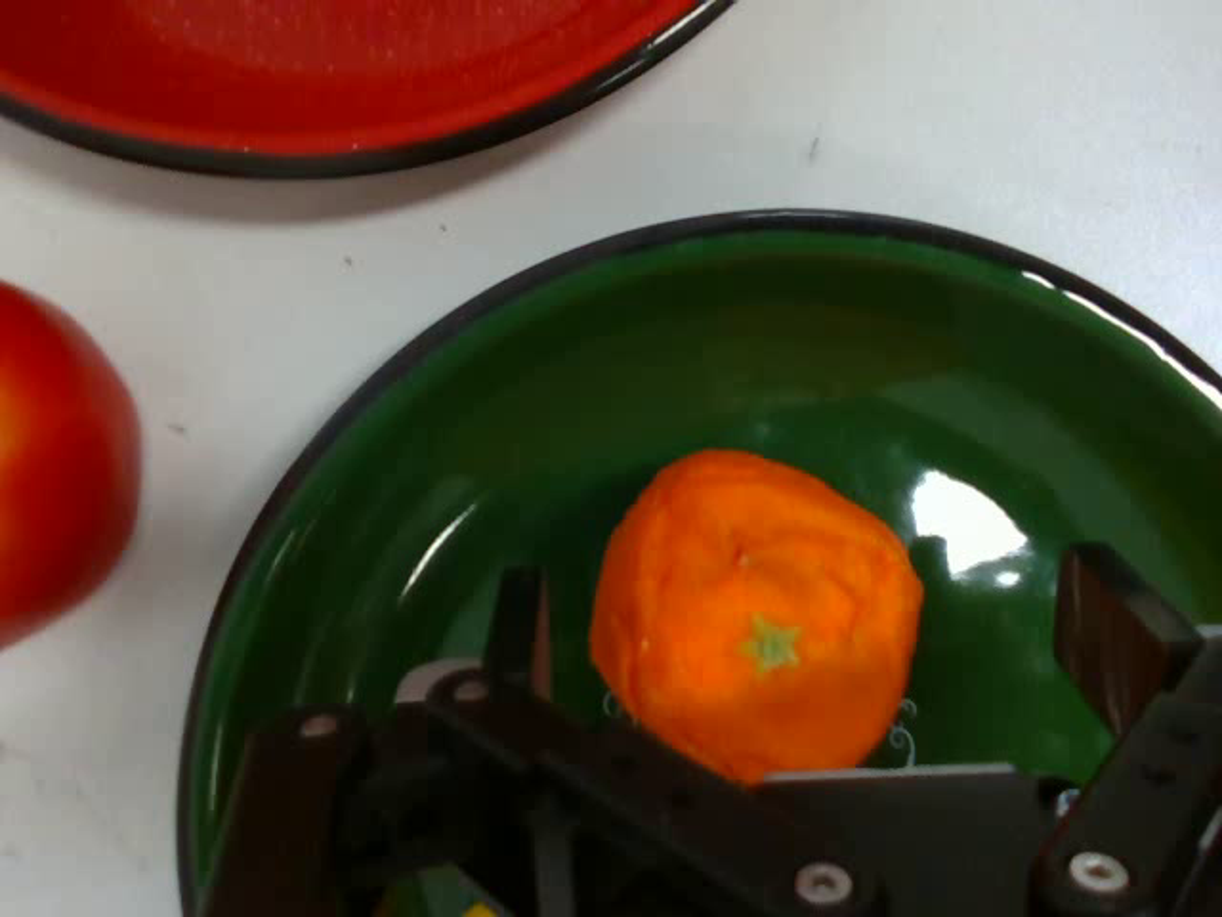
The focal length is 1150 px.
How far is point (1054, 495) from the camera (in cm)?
22.9
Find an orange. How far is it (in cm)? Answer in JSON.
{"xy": [757, 606], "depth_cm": 18.9}
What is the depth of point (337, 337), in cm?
24.6
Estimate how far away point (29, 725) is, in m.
0.24
